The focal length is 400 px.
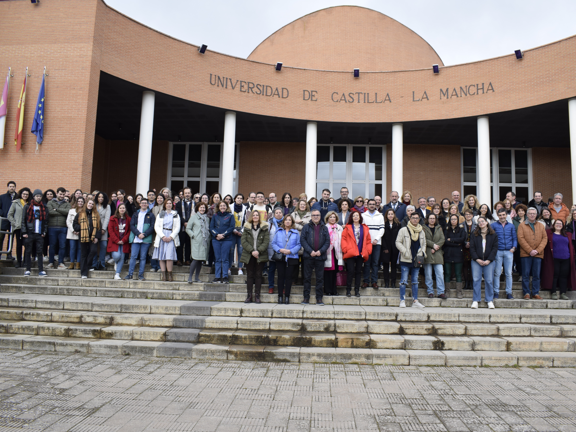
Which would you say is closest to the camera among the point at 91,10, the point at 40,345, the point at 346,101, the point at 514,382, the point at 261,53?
the point at 514,382

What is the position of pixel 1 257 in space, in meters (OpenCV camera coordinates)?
(-6.48, 0.94, 9.24)

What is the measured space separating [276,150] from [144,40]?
6.87m

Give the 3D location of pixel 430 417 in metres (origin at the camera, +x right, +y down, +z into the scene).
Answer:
(1.27, 1.79, 3.50)

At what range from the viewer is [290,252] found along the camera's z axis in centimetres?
693

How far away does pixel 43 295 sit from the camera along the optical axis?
7.51 metres

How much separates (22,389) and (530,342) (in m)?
6.21

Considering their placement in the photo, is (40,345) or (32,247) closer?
(40,345)

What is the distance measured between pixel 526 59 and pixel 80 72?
13653 millimetres

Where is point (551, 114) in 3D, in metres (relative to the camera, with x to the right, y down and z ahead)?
(9.10, -3.50, 13.45)

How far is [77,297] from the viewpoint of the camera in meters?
7.40

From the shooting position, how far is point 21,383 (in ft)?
14.0

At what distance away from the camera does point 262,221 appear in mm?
7463

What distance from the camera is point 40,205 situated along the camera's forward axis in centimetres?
846

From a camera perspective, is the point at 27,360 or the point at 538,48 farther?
the point at 538,48

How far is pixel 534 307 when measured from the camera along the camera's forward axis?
282 inches

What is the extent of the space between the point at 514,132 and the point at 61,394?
54.2 ft

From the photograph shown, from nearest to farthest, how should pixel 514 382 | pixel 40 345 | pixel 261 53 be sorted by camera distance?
pixel 514 382 < pixel 40 345 < pixel 261 53

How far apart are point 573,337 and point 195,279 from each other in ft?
21.7

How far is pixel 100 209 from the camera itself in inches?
343

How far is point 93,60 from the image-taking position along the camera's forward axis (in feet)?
37.6

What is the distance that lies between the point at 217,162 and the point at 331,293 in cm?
1185
